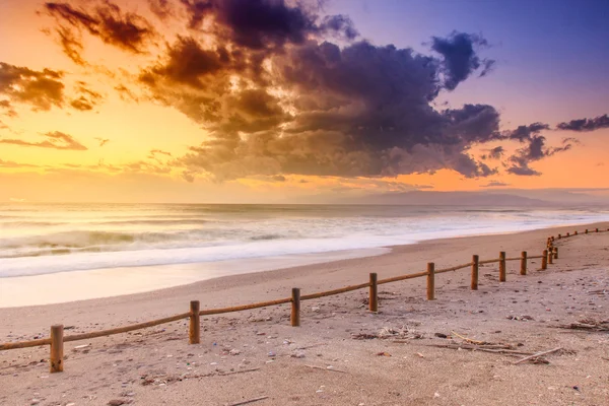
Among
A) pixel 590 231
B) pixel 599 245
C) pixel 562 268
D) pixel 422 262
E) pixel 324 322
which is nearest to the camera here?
pixel 324 322

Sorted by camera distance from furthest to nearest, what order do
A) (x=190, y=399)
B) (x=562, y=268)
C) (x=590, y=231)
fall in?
(x=590, y=231), (x=562, y=268), (x=190, y=399)

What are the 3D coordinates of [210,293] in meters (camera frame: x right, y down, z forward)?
(-3.62, 3.50, 15.77)

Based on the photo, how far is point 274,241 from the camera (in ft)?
142

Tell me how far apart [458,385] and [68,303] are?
13730mm

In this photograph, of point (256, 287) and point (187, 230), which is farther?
point (187, 230)

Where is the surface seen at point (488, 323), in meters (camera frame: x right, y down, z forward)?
(4.52, 2.95, 10.04)

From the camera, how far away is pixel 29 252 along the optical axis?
3516 centimetres

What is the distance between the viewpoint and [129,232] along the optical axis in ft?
187

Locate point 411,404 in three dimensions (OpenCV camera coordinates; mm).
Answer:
(1555, 2926, 5941)

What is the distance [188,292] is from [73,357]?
786 cm

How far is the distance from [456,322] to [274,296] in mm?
6593

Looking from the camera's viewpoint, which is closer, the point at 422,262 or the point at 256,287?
the point at 256,287

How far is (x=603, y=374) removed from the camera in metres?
6.72

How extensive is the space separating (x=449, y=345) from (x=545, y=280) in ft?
32.8

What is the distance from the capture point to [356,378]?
690cm

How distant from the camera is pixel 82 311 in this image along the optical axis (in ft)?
43.8

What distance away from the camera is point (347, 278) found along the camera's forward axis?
18.4 metres

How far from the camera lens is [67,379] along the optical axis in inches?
285

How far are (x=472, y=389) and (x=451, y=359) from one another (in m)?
1.26

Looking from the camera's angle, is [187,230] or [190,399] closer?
[190,399]

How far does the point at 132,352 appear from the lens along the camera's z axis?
866 centimetres

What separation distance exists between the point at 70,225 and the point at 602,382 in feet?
255
